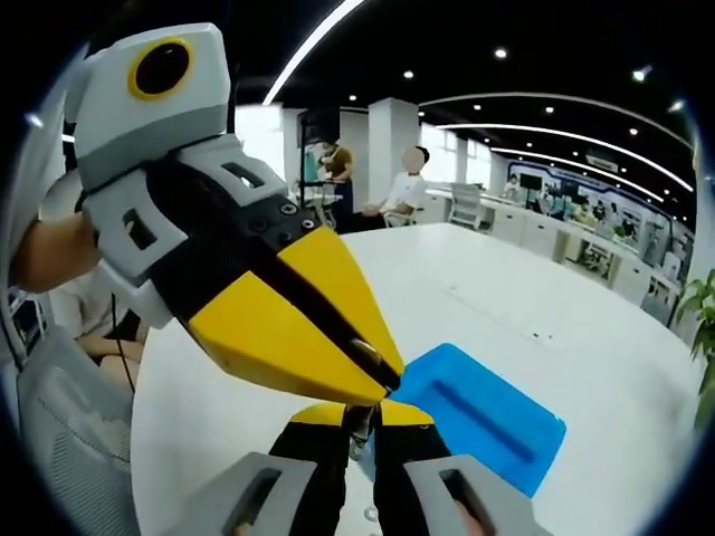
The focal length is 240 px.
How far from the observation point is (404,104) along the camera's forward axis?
3125 mm

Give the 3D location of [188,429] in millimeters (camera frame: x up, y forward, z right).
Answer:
(-159, 168, -188)

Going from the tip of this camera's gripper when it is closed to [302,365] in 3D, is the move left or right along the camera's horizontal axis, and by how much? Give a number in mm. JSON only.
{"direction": "left", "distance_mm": 17}

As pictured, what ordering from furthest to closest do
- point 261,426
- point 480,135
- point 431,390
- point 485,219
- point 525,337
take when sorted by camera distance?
point 480,135
point 485,219
point 525,337
point 431,390
point 261,426

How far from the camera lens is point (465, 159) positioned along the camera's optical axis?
15.832ft

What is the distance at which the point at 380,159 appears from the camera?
3.59 m

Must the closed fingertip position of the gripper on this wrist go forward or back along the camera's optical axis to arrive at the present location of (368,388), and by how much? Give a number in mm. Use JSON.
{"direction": "back", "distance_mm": 70}

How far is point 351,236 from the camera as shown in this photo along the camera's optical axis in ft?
2.63

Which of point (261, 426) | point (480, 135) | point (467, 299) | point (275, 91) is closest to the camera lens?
point (261, 426)

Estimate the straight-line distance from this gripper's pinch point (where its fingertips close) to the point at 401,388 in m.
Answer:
0.12

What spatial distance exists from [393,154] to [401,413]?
4.00 m

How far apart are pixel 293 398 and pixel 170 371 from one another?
19.4 centimetres

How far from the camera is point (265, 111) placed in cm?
325.3

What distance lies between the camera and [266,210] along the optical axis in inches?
2.75

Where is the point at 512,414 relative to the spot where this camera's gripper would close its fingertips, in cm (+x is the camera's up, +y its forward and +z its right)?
(-6.7, 4.4, 14.4)

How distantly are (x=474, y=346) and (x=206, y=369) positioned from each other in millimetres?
379

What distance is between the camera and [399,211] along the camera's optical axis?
2030 millimetres

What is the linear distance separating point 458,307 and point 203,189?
0.42 metres

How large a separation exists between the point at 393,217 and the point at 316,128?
1038 millimetres

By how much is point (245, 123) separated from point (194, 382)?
4.62 metres

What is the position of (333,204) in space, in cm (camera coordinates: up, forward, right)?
(81.8, 234.9, -28.2)

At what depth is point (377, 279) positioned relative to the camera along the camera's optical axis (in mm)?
501

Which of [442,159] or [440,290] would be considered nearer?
[440,290]

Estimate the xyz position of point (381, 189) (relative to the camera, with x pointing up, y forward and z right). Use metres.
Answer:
(1.590, 3.747, 0.351)

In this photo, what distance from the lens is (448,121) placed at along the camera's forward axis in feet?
12.81

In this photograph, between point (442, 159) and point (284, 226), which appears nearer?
point (284, 226)
